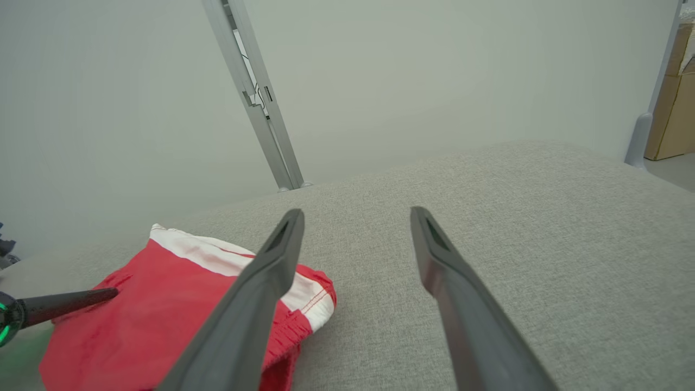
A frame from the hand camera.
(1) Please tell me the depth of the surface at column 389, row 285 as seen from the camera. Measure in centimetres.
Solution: approximately 22.4 centimetres
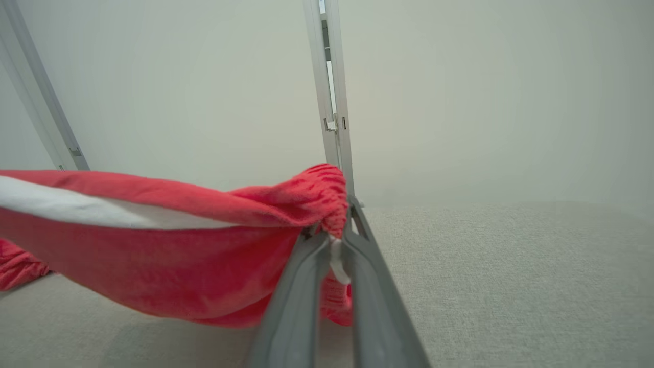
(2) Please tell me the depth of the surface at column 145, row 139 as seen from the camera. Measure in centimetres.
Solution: approximately 85.5 centimetres
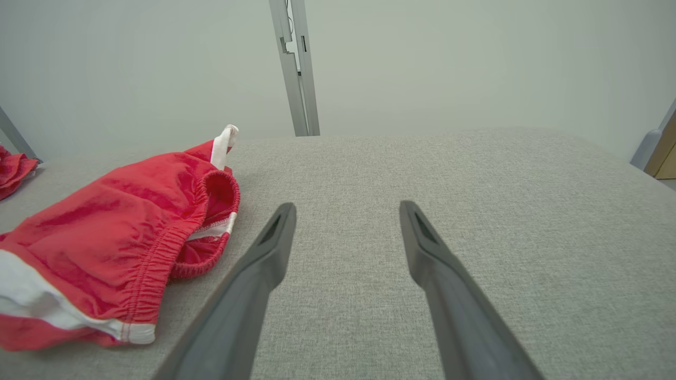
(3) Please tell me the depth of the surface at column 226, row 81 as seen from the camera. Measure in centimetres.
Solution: approximately 69.4 centimetres
